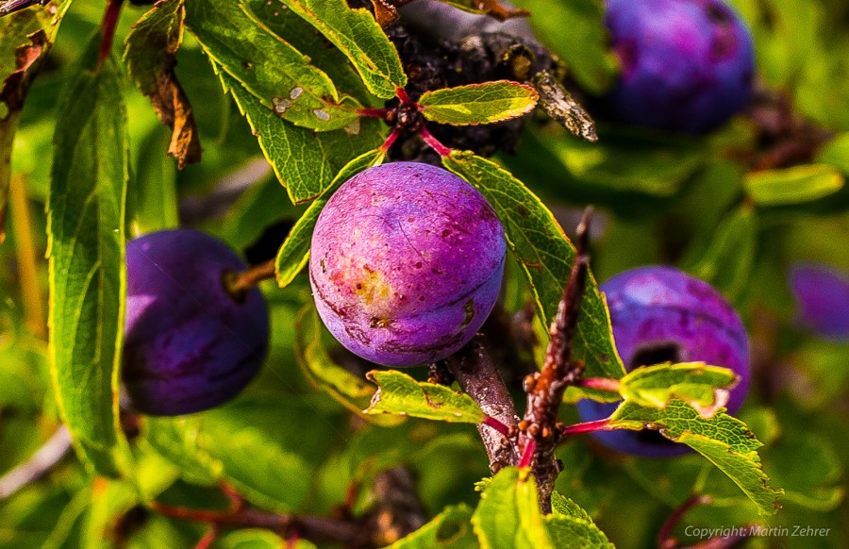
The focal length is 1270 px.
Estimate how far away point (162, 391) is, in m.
0.114
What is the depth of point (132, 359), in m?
0.113
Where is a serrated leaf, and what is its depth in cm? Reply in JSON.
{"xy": [89, 261], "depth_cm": 10.6}
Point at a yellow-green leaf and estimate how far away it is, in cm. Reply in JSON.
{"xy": [478, 103], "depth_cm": 9.5}
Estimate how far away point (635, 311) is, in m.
0.119
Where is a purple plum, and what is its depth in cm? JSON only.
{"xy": [406, 262], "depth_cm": 8.9}
